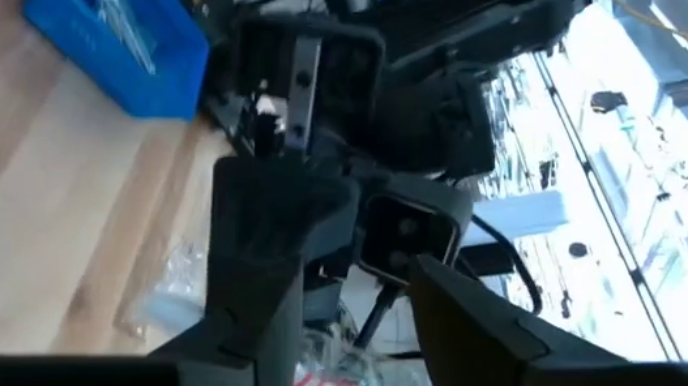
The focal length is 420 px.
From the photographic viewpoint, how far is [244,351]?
0.192ft

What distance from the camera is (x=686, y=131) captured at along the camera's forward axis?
11.174ft

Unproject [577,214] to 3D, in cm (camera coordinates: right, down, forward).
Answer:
(202.7, 19.0, 382.2)

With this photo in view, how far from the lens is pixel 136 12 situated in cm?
40.4

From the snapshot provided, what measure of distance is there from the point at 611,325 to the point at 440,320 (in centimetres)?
406.3

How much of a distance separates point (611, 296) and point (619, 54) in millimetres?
2127

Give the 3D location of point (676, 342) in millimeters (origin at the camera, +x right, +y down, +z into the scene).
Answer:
(2373, 1071, 3167)

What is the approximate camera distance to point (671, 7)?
344.6cm

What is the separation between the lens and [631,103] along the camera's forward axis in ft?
12.484

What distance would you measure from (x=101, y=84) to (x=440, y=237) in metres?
0.309

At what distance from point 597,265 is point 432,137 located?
3985 millimetres

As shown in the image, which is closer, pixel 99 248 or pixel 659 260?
pixel 99 248

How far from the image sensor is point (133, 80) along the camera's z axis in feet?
1.123

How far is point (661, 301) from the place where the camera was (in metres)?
3.295

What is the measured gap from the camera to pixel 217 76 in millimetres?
502

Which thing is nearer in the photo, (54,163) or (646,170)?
(54,163)

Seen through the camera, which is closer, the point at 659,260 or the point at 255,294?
the point at 255,294

